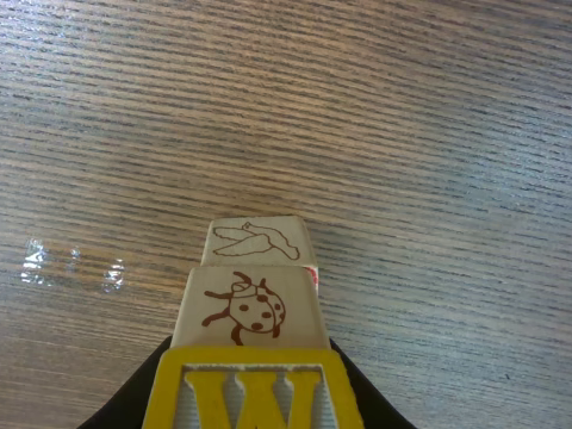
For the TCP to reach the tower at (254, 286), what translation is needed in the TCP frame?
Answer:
1 mm right, then 22 mm up, then 2 mm back.
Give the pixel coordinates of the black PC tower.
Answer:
I can't answer that: there isn't a black PC tower in the photo.
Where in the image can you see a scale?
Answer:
I can't tell, because I don't see any scale.
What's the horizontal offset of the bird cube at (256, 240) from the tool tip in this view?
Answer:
2 mm right.
